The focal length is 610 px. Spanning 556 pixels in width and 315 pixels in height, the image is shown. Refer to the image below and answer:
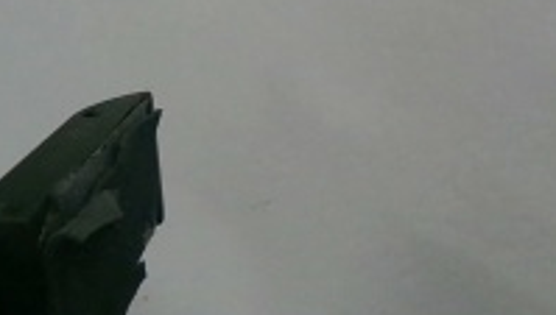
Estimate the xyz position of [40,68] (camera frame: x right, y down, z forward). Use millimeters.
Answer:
(-79, -31, 211)

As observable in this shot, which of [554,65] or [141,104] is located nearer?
[141,104]

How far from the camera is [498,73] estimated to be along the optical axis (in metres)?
0.173

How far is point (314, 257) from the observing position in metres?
0.163

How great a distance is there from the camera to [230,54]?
19.6cm

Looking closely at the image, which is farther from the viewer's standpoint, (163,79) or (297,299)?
(163,79)

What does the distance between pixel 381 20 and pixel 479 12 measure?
0.031 m

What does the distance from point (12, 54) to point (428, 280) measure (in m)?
0.158

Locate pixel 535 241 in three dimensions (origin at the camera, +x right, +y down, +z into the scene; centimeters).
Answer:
(6.6, 2.1, 15.2)

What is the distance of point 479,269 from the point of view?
0.152 metres

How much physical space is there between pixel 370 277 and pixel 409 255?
1.2 centimetres

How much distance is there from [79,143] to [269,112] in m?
0.104

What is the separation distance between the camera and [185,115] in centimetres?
19.0

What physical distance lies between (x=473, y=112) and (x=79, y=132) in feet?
0.385

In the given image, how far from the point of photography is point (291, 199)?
171mm

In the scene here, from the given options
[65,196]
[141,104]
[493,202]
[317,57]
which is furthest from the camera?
[317,57]

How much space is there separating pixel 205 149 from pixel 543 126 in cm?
9.7

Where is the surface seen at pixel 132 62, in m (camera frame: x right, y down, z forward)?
(-0.047, -0.032, 0.204)

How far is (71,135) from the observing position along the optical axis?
8.7cm

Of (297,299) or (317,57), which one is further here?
(317,57)

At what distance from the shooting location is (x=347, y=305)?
0.156m

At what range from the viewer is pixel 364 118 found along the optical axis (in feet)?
0.579

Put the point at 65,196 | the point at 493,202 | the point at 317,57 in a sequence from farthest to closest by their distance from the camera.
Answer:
the point at 317,57, the point at 493,202, the point at 65,196
